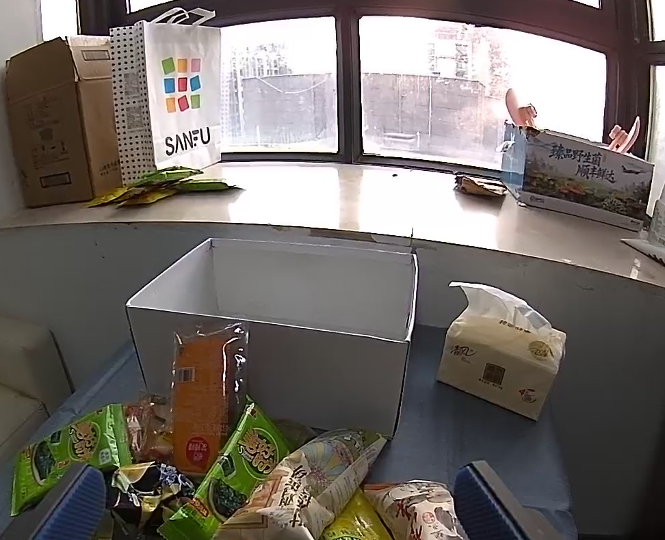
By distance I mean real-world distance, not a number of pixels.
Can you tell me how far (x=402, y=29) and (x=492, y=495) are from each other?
1.114 m

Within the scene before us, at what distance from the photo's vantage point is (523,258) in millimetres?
541

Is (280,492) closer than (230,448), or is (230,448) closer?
(280,492)

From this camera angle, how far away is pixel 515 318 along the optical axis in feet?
1.462

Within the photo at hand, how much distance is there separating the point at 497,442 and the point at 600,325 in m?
0.292

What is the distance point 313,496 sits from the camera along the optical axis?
0.274 m

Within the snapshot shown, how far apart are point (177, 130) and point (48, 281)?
0.466 m

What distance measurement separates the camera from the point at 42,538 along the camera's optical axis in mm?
59

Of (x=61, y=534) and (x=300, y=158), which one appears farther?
(x=300, y=158)

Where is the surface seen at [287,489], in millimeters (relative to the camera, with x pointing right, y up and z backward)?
(-27, -141, -245)

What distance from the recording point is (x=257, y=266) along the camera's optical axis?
0.584m

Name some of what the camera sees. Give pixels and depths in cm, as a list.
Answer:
- orange packet [209, 393]: 34.9 cm
- white open-top box [284, 338]: 37.5 cm

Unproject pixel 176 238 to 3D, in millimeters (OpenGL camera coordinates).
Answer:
(-249, 56, -647)

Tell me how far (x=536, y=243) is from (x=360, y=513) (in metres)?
0.471

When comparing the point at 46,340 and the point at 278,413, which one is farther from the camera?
the point at 46,340

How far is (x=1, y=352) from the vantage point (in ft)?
2.479

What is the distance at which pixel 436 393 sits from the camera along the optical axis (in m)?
0.469

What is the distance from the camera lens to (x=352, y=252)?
0.550m
